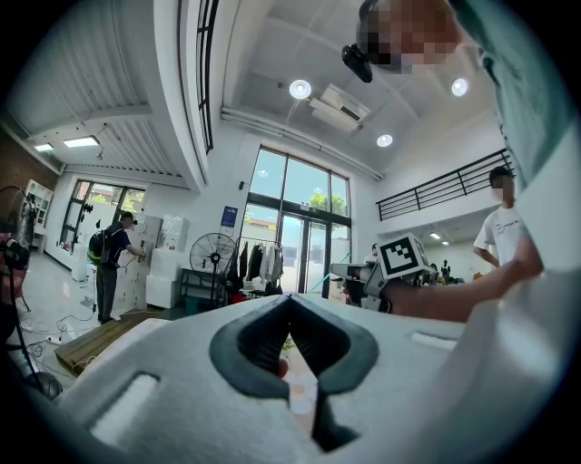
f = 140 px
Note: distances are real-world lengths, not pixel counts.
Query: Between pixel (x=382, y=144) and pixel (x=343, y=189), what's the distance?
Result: 2.04 meters
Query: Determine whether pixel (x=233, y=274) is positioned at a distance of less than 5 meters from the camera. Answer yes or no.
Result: Yes
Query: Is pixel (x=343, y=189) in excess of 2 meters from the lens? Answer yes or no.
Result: Yes
